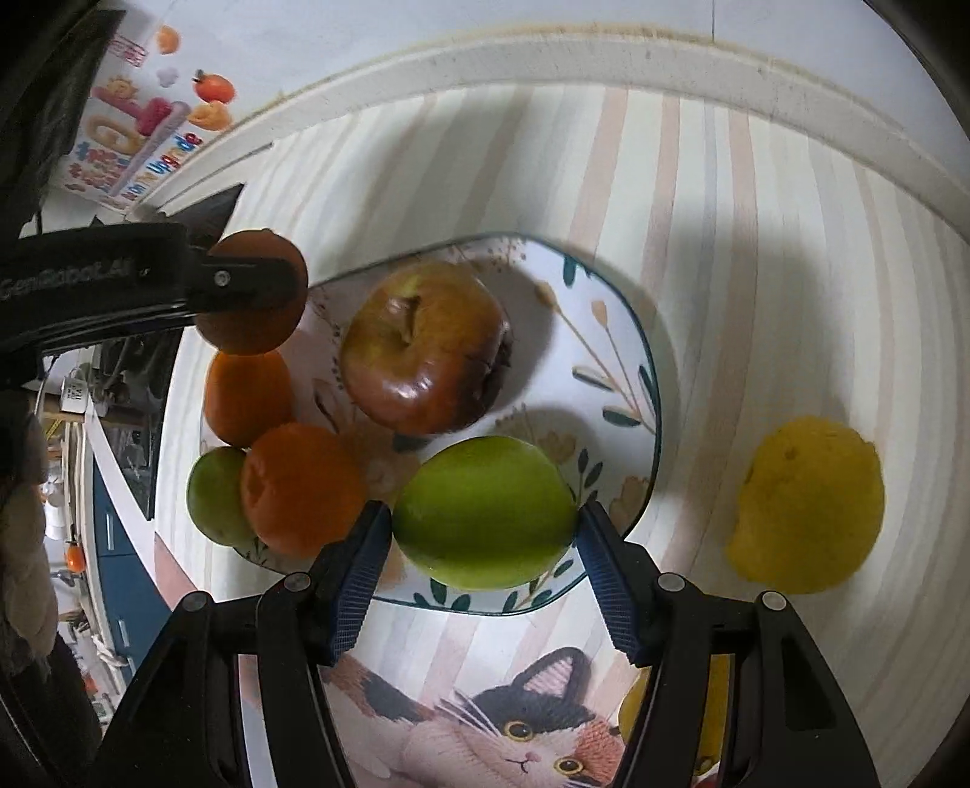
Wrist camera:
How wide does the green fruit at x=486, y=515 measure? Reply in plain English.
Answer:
That'd be about 52 millimetres.
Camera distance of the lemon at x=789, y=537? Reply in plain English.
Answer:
Roughly 78 millimetres.
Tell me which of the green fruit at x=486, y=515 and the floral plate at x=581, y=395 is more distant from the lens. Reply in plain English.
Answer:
The floral plate, I'd say.
